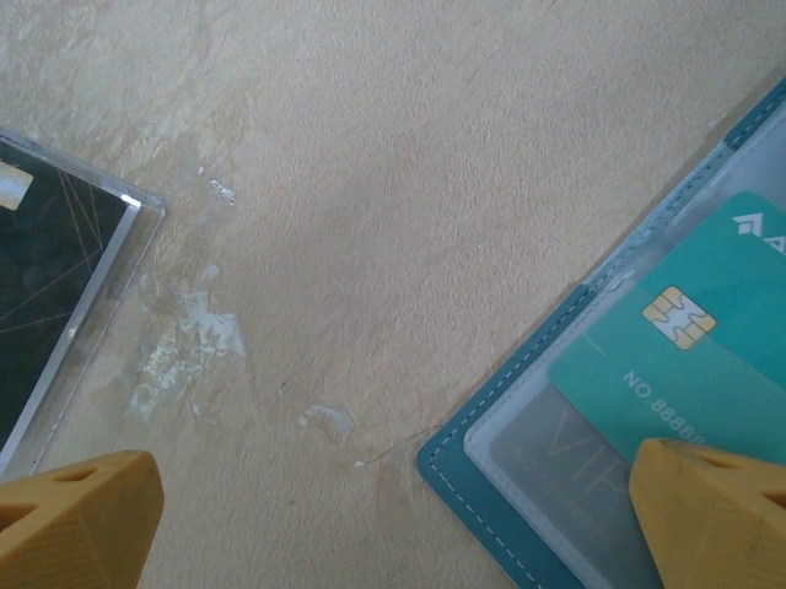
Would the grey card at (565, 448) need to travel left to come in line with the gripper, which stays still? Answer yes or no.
yes
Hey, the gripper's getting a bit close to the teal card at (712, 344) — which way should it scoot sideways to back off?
left
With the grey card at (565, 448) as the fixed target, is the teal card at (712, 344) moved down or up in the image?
down
